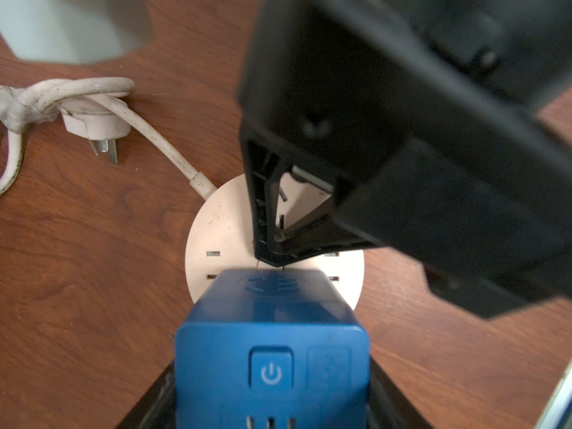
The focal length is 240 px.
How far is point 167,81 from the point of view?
5.77 inches

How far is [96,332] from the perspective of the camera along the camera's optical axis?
144mm

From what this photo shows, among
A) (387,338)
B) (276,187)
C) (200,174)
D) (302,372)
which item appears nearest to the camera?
(302,372)

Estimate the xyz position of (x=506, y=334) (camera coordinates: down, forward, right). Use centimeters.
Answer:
(8.6, 19.2, 16.9)

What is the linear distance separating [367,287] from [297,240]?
94 mm

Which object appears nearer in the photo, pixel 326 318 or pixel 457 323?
pixel 326 318

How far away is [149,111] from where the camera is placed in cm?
14.5

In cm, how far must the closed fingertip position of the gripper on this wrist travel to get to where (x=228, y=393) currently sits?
3.4

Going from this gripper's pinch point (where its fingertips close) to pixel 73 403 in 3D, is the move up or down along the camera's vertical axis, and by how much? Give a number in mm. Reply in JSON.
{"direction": "down", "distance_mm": 61}

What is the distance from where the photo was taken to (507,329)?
192 millimetres

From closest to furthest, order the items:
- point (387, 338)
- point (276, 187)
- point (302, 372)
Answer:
point (302, 372) < point (276, 187) < point (387, 338)

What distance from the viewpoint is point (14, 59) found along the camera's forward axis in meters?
0.132

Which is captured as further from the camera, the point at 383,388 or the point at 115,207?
the point at 115,207

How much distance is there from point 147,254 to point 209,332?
10.8cm

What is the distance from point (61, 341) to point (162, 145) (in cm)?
13.3

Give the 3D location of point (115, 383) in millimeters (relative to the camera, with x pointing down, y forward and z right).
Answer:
(102, 147, -110)

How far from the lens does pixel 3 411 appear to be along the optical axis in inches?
5.38

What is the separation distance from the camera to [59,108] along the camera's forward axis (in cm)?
13.0

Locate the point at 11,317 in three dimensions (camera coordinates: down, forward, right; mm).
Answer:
(59, 136, -168)

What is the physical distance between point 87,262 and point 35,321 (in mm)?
46

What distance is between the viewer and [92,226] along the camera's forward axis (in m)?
0.142

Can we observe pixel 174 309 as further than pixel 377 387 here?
Yes

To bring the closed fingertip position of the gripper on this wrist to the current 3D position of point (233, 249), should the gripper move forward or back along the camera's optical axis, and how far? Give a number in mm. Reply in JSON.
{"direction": "forward", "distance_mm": 39}

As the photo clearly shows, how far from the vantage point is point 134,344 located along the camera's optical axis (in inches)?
5.84

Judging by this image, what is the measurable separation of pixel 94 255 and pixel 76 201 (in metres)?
0.032

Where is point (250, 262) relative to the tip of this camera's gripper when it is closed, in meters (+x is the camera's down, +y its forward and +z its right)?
(-0.026, 0.039, -0.015)
